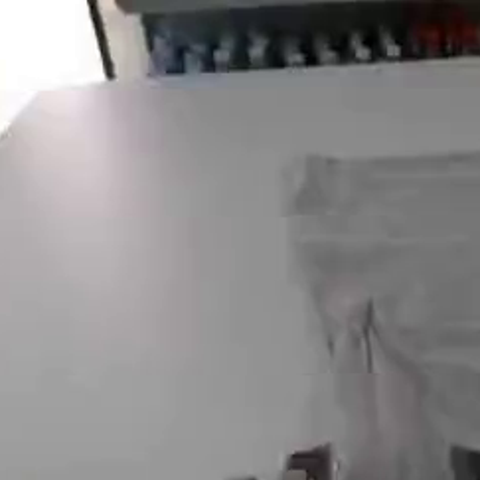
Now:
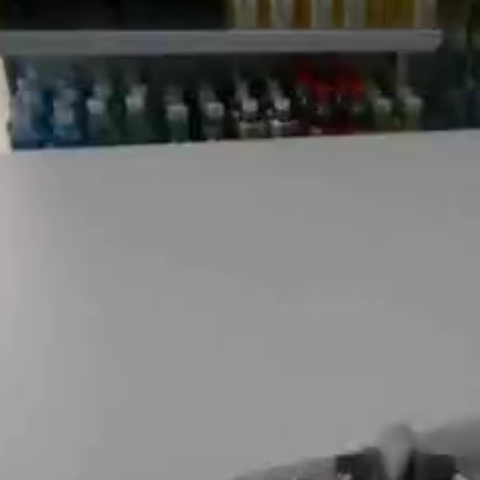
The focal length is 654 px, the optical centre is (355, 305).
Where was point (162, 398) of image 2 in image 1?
[276, 249]
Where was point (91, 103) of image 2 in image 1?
[218, 55]
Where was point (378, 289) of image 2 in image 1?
[461, 178]
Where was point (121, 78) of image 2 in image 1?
[245, 32]
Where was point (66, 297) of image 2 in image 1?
[201, 181]
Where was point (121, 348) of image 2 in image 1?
[244, 216]
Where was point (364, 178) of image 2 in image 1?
[459, 94]
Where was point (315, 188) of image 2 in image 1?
[413, 102]
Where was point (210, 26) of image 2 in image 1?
out of view
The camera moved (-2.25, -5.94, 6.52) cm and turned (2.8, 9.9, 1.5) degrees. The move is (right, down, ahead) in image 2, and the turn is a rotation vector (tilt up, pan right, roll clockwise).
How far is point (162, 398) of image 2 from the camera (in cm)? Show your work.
Match in image 1: (276, 249)
Lens distortion: small
Corrected for the turn = (276, 249) rotated by (-2.8, -9.9, -1.5) degrees = (157, 283)
Parallax in y = 283 - 398 = -115 px
Pixels from centre = 283 - 305 = -22 px
Depth = (focal length × move down - pixels from centre × move ahead) / parallax = (654 × (-5.94) - (-22) × 6.52) / (-115) = (-3884.76 - (-143.44)) / (-115) = -3741.32 / (-115) = 32.5 cm
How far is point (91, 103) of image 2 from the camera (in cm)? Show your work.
Match in image 1: (218, 55)
Lens distortion: small
Corrected for the turn = (218, 55) rotated by (-2.8, -9.9, -1.5) degrees = (91, 84)
Parallax in y = 84 - 103 = -19 px
Pixels from centre = 84 - 305 = -221 px
Depth = (focal length × move down - pixels from centre × move ahead) / parallax = (654 × (-5.94) - (-221) × 6.52) / (-19) = (-3884.76 - (-1440.92)) / (-19) = -2443.84 / (-19) = 128.6 cm
